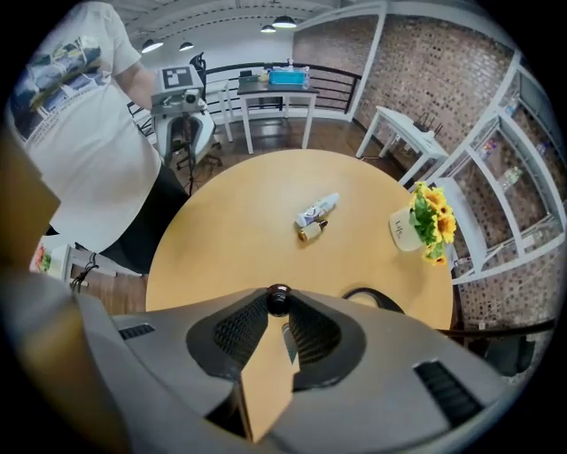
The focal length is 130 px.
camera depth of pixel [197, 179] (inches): 54.8
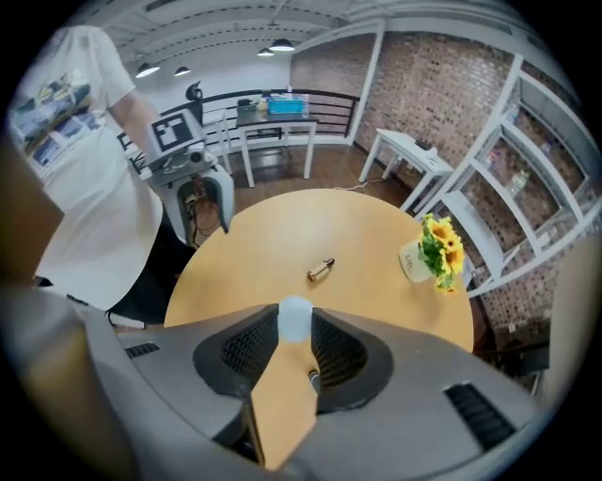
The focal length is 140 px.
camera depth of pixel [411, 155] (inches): 40.8
